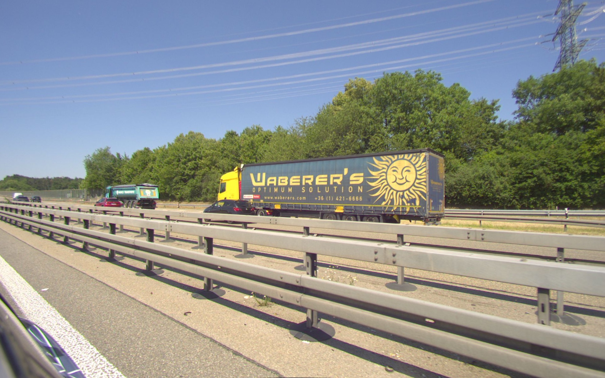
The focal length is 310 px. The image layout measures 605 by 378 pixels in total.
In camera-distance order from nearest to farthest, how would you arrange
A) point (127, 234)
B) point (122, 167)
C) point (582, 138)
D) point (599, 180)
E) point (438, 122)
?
point (127, 234), point (599, 180), point (582, 138), point (438, 122), point (122, 167)

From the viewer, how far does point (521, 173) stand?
1199 inches

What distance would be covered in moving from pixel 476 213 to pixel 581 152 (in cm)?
2326

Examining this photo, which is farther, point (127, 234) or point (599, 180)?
point (599, 180)

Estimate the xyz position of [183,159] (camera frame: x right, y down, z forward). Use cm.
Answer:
(-2237, -546, 6134)

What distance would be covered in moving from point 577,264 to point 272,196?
1601cm

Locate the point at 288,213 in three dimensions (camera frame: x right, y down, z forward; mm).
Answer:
(-627, 1633, 20521)

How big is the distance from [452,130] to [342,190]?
2543cm

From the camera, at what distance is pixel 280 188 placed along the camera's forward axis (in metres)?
20.5

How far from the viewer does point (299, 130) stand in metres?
57.1

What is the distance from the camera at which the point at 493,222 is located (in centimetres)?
1862

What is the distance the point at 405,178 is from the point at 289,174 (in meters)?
7.54

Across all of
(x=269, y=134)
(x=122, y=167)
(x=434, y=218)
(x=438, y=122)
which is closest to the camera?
(x=434, y=218)

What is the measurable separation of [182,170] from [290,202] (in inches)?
1803

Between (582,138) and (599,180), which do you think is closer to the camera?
(599,180)

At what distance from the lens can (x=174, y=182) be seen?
60.2 m

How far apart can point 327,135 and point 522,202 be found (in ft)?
73.9

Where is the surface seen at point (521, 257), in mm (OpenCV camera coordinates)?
(6150, 1857, 8631)

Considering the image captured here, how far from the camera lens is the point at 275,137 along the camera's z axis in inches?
2308

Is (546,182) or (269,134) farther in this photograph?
(269,134)

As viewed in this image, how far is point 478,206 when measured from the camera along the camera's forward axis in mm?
15377

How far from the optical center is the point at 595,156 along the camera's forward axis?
28.0 meters

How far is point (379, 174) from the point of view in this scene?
16236mm
